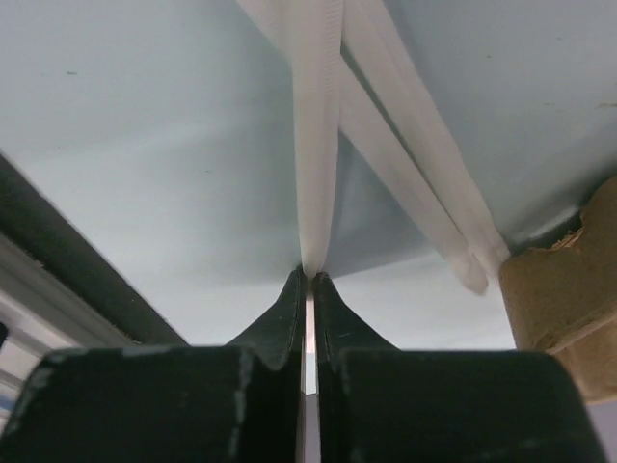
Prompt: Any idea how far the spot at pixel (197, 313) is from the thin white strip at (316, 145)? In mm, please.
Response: 98

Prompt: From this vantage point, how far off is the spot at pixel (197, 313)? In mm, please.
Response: 162

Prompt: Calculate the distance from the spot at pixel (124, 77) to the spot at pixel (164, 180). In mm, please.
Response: 31

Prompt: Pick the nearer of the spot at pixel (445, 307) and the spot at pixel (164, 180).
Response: spot at pixel (164, 180)

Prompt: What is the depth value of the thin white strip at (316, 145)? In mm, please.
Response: 102

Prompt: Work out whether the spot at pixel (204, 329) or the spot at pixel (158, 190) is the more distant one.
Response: spot at pixel (204, 329)

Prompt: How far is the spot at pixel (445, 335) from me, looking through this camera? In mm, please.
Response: 203

